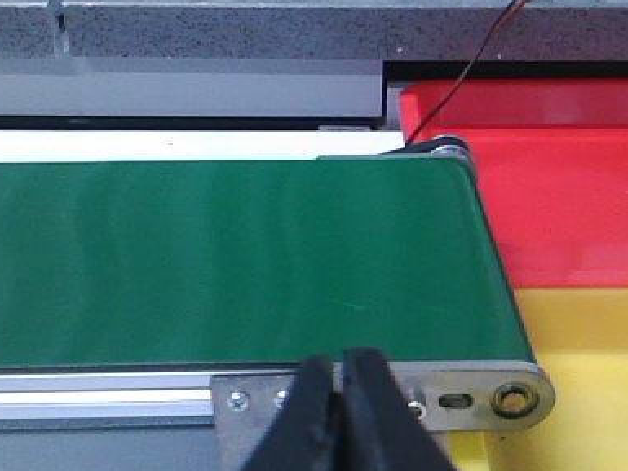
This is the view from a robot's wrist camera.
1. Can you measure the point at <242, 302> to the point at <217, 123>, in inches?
Roughly 12.8 inches
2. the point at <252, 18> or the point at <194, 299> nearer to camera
The point at <194, 299>
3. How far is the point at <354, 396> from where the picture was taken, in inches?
Roughly 3.9 inches
